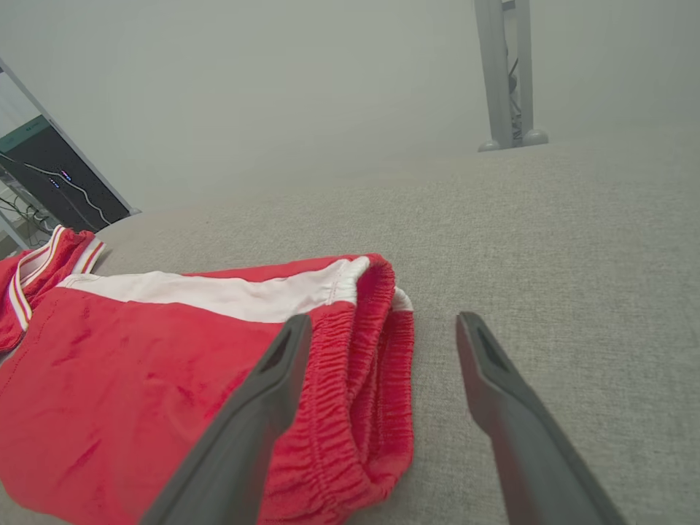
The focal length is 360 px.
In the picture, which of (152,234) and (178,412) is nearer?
(178,412)

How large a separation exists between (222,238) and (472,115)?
435mm

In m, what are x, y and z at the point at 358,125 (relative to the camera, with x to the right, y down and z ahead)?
(0.015, -0.246, 0.644)

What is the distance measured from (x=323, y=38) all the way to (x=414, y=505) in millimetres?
621

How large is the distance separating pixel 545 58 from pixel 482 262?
44.9 centimetres

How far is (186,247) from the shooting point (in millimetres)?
397

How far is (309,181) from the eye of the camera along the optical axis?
0.766 m

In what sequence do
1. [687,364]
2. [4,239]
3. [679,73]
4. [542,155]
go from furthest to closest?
[4,239], [679,73], [542,155], [687,364]

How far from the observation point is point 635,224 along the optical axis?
0.194 m

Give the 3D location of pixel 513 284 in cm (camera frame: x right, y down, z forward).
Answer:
(9.1, 1.2, 19.4)

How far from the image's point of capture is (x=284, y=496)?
0.116 m

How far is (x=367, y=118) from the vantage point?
0.629 m

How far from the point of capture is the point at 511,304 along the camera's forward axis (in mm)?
184

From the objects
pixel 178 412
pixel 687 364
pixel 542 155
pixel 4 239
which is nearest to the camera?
pixel 687 364

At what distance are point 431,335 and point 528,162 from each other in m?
0.193

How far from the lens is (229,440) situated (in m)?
0.067

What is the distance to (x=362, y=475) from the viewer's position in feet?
0.360

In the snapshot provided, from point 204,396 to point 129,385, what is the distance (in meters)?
0.055

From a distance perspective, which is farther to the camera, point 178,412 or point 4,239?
point 4,239

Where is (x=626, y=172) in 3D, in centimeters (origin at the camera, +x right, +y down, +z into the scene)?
(19.3, -6.3, 23.5)

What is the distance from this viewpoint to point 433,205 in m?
0.286

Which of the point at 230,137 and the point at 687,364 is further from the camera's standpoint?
the point at 230,137

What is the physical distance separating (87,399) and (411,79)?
1.849 feet
